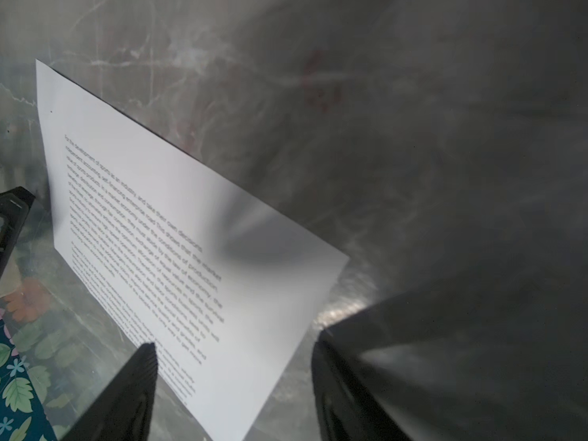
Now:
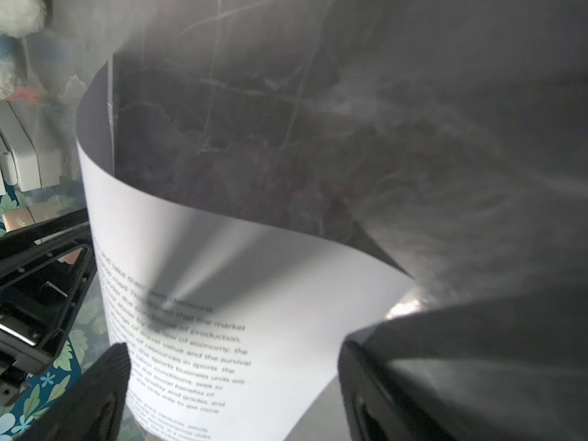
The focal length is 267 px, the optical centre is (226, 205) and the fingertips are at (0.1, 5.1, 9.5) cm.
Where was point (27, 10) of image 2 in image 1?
out of view
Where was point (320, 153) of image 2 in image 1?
[172, 101]
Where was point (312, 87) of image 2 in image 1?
[157, 49]
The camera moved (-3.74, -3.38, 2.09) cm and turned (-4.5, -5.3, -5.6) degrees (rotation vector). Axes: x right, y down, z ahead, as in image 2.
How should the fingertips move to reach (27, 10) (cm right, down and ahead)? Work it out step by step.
Match in image 1: out of view, so can't triangulate
Estimated depth: about 19.4 cm
Right of the camera: about -14.6 cm
Down from the camera: about -13.3 cm
From the fingertips = (right, down, depth) - fingertips = (-14.6, -13.3, 19.4) - (0.1, 5.1, 9.5) = (-14.7, -18.4, 9.9) cm
Between the fingers? no
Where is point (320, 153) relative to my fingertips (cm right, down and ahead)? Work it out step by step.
Match in image 1: (172, 101)
Lens distortion: small
Corrected for the turn = (172, 101) rotated by (4.5, 5.3, 5.6) degrees = (207, 74)
Parallax in x = 207 - 320 = -113 px
Pixels from centre = 207 - 226 = -19 px
Depth = (focal length * move right - pixels from centre * move ahead) / parallax = (267 * (-3.74) - (-19) * 2.09) / (-113) = (-998.58 - (-39.71)) / (-113) = -958.87 / (-113) = 8.5 cm
Right of the camera: about 3.0 cm
Down from the camera: about -1.5 cm
From the fingertips = (right, down, depth) - fingertips = (3.0, -1.5, 8.5) - (0.1, 5.1, 9.5) = (2.9, -6.6, -1.0) cm
Between the fingers? no
